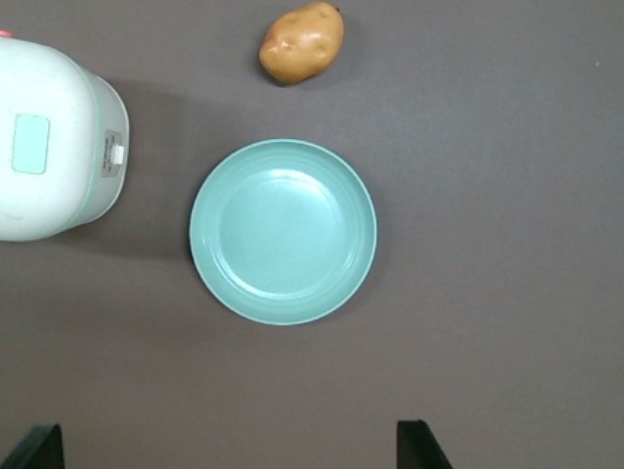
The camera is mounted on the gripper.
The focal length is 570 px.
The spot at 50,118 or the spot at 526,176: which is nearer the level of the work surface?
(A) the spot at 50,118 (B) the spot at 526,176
B
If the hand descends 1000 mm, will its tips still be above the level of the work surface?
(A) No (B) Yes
A
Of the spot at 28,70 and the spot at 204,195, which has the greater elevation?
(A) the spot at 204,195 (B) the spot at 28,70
B
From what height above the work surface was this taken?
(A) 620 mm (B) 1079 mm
A
